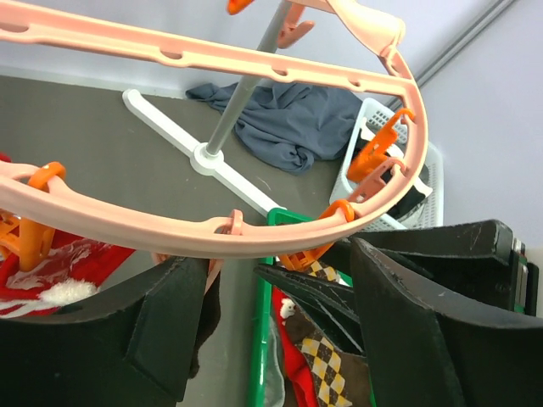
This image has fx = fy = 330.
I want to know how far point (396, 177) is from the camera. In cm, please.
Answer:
Somewhere near 19.0 cm.
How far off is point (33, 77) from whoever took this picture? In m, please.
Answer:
It's 0.551 m away.
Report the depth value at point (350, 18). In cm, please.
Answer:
Roughly 25.2 cm.
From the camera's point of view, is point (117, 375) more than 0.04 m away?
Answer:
yes
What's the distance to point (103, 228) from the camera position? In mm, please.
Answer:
That's 104 mm.
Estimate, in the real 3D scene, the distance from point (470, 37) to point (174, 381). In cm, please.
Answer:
I get 94.1 cm.
